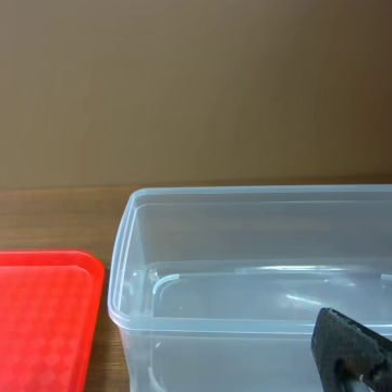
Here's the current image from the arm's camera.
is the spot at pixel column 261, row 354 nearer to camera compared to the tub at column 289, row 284 Yes
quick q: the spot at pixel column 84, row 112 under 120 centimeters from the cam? Yes
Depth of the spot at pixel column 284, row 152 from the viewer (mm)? Roughly 625 millimeters
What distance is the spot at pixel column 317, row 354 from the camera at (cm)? Roughly 10 centimeters
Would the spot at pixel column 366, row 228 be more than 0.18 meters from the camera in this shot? Yes
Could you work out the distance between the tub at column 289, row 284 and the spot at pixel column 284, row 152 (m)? Roughly 0.29 meters
